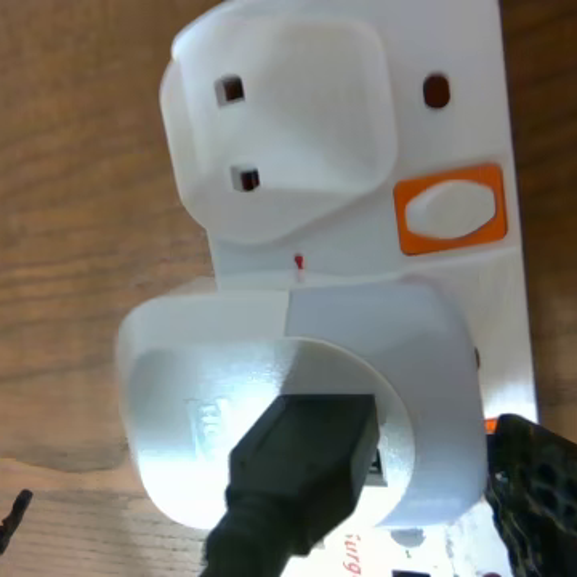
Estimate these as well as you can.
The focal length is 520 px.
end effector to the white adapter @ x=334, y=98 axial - 3.7 cm
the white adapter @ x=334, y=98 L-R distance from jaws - 2.3 cm right
